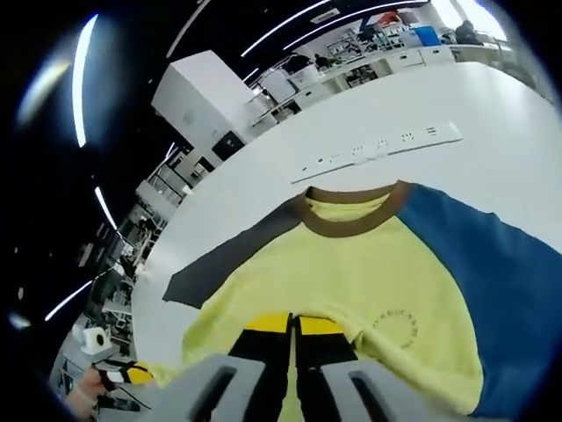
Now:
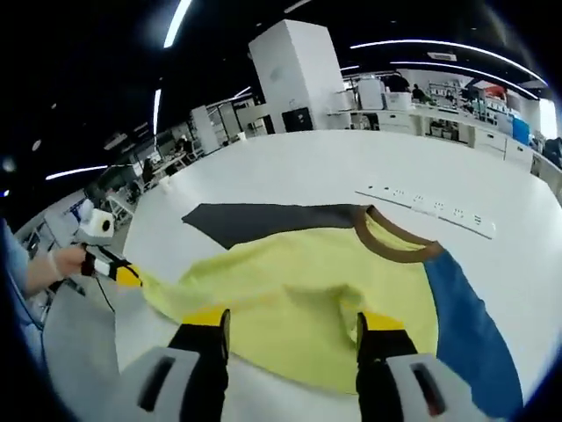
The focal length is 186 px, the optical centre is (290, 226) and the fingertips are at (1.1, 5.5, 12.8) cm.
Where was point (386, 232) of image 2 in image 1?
[338, 206]
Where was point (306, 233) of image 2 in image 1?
[259, 256]
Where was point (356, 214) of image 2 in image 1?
[299, 206]
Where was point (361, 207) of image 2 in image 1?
[300, 196]
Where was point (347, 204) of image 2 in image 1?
[286, 201]
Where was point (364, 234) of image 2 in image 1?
[315, 222]
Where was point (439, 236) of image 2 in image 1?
[399, 173]
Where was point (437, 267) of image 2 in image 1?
[415, 209]
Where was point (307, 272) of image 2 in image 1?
[279, 297]
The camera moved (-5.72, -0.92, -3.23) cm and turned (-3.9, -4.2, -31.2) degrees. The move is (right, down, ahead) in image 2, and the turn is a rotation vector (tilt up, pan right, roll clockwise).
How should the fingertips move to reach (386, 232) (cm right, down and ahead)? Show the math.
In image 1: (338, 206)
Lens distortion: too large to triangulate
Depth by eye ≈ 23.3 cm
Right of the camera ≈ 13.4 cm
Down from the camera ≈ 0.9 cm
From the fingertips = (right, down, depth) - fingertips = (13.4, 0.9, 23.3) - (1.1, 5.5, 12.8) = (12.3, -4.6, 10.5) cm
Would closing now pinch that exact spot? no
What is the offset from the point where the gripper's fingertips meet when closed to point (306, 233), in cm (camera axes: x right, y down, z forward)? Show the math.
In image 1: (259, 256)
Lens distortion: small
Corrected for the turn = (259, 256) rotated by (3.9, 4.2, 31.2) degrees = (265, 227)
Parallax in x = 265 - 306 = -41 px
Pixels from centre = 265 - 290 = -25 px
Depth = (focal length × move right - pixels from centre × move ahead) / parallax = (186 × (-5.72) - (-25) × (-3.23)) / (-41) = (-1063.92 - 80.75) / (-41) = -1144.67 / (-41) = 27.9 cm
Right of the camera = (x - centre x) × depth / focal length = (306 - 290) × 27.9 / 186 = 2.4 cm
Down from the camera = (y - centre y) × depth / focal length = (233 - 226) × 27.9 / 186 = 1.0 cm
From the fingertips = (right, down, depth) - fingertips = (2.4, 1.0, 27.9) - (1.1, 5.5, 12.8) = (1.3, -4.5, 15.1) cm
Would closing now pinch that exact spot? no
